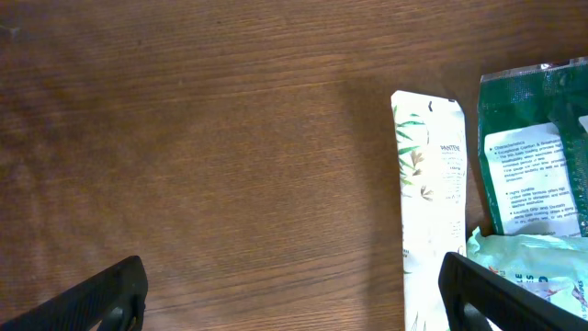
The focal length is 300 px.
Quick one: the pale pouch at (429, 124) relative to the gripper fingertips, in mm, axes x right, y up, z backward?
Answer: (91, 61, -102)
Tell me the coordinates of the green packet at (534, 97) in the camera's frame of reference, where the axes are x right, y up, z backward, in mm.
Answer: (180, 52, -222)
